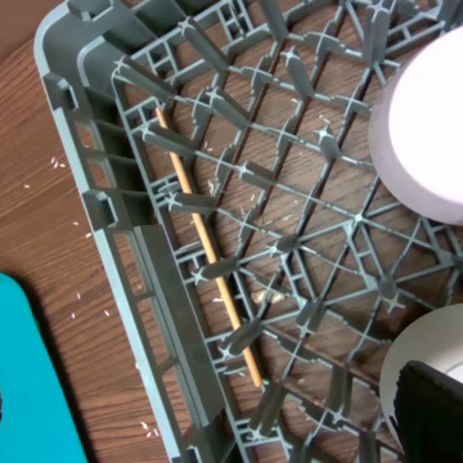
tool tip to the wooden stick, distance please
Give it in centimeters. A rough figure will do. Answer in a sentence.
From the fingertips, the distance to the wooden stick comes to 29 cm.
how far do the fingers have to go forward to get to the grey dish rack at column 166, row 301
Give it in centimeters. A rough figure will do. Answer in a sentence.
The axial distance from the jaws to the grey dish rack is 20 cm.
